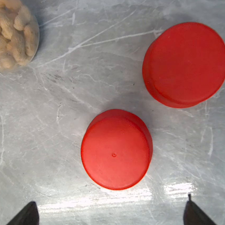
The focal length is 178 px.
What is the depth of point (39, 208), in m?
0.21
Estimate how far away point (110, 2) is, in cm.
18.4
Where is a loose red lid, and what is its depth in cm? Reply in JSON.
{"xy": [117, 149], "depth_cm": 16.4}
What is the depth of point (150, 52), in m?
0.16
